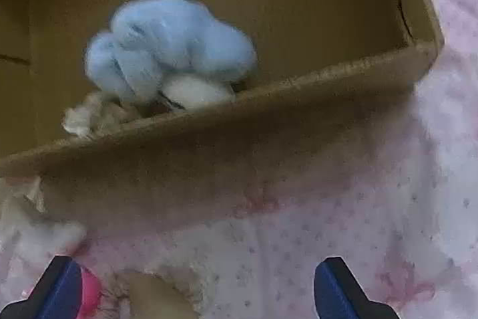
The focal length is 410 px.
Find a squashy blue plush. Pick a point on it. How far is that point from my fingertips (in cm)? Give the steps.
Where the fingertips would meet: at (204, 272), depth ~ 12.9 cm
Squashy blue plush: at (165, 34), depth ~ 19.7 cm
Forward = object depth - fingertip depth = 19.7 - 12.9 = 6.8 cm
Right of the fingertips ~ -1.9 cm
Down from the fingertips ~ -9.8 cm
Straight-line distance = sqrt(forward**2 + right**2 + down**2) = sqrt(6.8**2 + (-1.9)**2 + (-9.8)**2) = 12.1 cm
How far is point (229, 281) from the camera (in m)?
0.21
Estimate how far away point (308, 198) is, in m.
0.20
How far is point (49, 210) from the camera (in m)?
0.29
